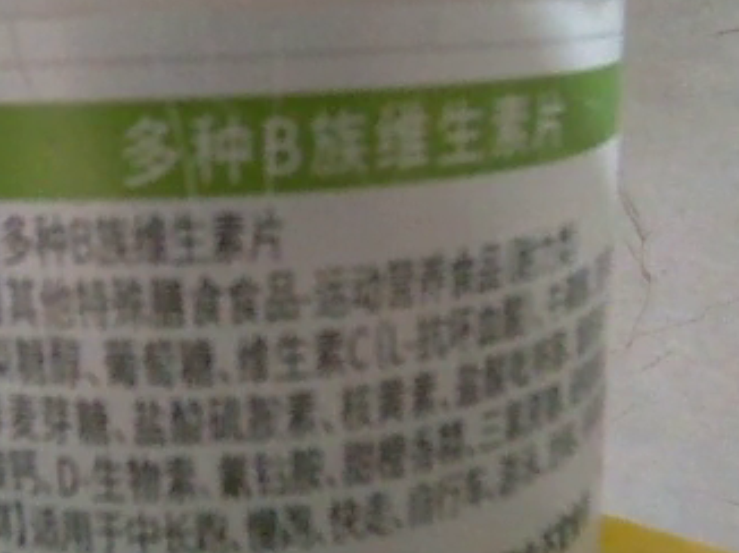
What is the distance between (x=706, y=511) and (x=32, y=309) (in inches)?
6.30

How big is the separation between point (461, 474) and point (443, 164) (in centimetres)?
1.7

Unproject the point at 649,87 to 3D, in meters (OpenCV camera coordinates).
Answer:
(0.034, -0.023, 0.113)

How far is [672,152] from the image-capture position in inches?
4.69

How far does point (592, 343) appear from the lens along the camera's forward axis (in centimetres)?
5.8

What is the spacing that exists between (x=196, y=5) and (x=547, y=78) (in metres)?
0.020

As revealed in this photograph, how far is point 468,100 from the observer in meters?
0.046

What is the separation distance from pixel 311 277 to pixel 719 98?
0.269ft

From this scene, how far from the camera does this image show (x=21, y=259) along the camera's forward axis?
42 millimetres

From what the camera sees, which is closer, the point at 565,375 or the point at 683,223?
the point at 565,375

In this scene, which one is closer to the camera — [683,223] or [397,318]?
[397,318]

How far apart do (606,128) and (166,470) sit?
0.032 m

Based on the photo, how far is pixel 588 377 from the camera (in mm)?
57

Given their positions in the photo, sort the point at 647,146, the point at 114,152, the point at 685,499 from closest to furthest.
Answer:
the point at 114,152 < the point at 647,146 < the point at 685,499

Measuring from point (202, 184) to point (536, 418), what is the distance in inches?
0.94

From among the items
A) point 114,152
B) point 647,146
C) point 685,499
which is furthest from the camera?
point 685,499

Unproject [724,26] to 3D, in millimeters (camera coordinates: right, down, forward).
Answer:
(39, -28, 103)

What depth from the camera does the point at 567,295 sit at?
54 mm

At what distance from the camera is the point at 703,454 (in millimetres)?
164

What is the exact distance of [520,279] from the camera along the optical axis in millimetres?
50

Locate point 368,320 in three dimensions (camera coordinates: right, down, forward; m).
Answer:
(0.000, 0.002, 0.046)

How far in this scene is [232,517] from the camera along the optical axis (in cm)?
4.6

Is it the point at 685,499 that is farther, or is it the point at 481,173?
the point at 685,499
